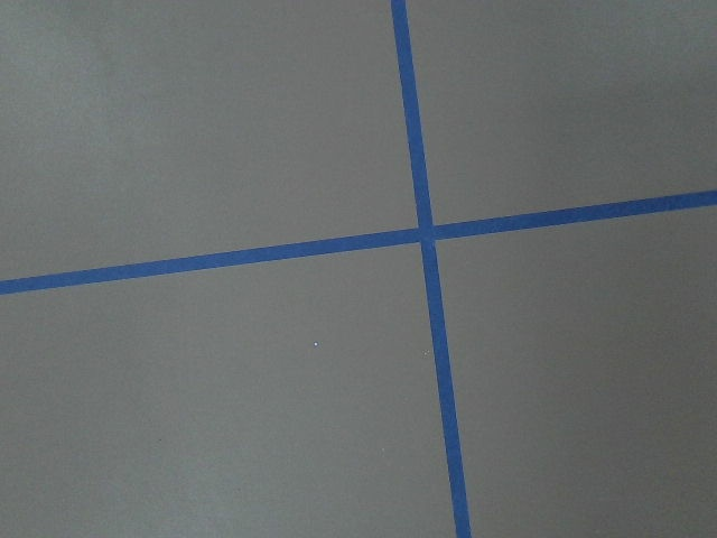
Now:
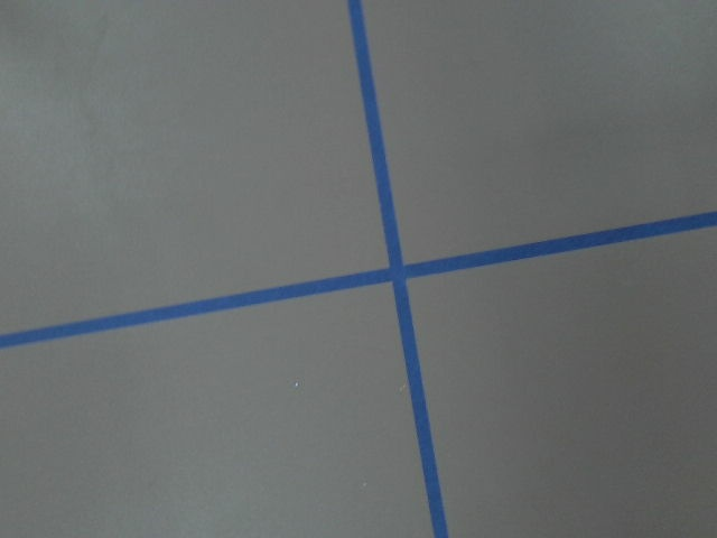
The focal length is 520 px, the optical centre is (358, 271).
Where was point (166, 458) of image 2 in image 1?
[178, 416]
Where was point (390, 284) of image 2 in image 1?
[418, 244]
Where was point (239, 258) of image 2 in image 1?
[260, 212]
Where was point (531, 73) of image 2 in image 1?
[578, 26]
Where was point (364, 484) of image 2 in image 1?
[383, 450]
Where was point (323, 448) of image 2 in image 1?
[341, 412]
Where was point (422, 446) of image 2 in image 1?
[445, 414]
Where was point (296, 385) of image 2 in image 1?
[316, 346]
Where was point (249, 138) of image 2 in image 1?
[275, 85]
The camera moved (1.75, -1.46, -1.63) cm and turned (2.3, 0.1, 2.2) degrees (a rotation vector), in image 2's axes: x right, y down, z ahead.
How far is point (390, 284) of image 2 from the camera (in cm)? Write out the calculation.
In image 1: (418, 244)
Lens distortion: small
Without the rotation = (418, 244) rotated by (-2.3, -0.1, -2.2) degrees = (416, 263)
Shift in x = 416 - 390 = 26 px
Pixels from centre = 416 - 358 = 58 px
Depth = (focal length * move right - pixels from centre * move ahead) / shift = (520 * 1.75 - 58 * (-1.63)) / 26 = (910 - (-94.54)) / 26 = 1004.54 / 26 = 38.6 cm
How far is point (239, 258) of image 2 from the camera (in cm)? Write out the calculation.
In image 1: (260, 212)
Lens distortion: small
Without the rotation = (260, 212) rotated by (-2.3, -0.1, -2.2) degrees = (258, 237)
Shift in y = 237 - 258 = -21 px
Pixels from centre = 237 - 271 = -34 px
Depth = (focal length * move down - pixels from centre * move ahead) / shift = (520 * (-1.46) - (-34) * (-1.63)) / (-21) = (-759.2 - 55.42) / (-21) = -814.62 / (-21) = 38.8 cm
